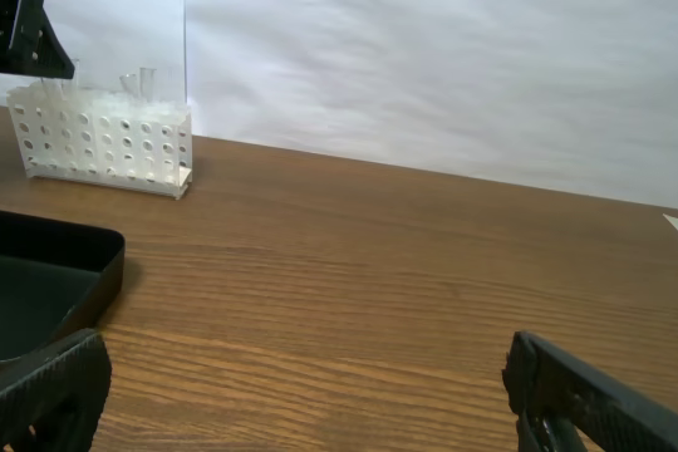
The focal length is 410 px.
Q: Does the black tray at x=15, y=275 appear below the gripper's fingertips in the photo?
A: no
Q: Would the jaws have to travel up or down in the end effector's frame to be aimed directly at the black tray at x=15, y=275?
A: down
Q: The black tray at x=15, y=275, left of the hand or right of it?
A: left
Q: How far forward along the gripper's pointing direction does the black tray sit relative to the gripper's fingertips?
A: ~19.9 centimeters
